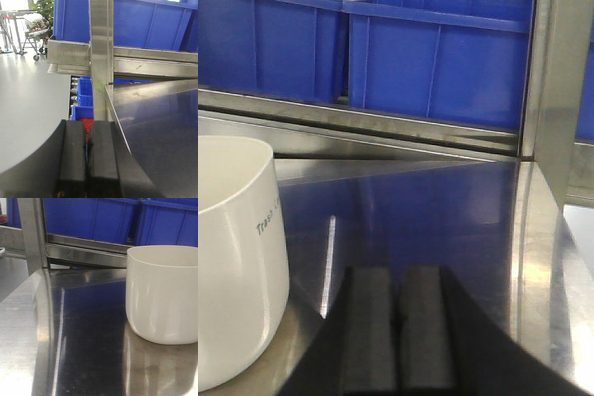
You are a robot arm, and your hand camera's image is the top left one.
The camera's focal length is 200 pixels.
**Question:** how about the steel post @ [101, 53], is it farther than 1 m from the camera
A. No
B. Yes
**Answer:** A

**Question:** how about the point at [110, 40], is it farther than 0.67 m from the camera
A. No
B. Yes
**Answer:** A

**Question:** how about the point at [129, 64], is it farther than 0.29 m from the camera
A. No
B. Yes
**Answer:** B

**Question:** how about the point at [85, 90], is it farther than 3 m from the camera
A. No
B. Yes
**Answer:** A

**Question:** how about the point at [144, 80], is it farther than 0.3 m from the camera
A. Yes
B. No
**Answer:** A

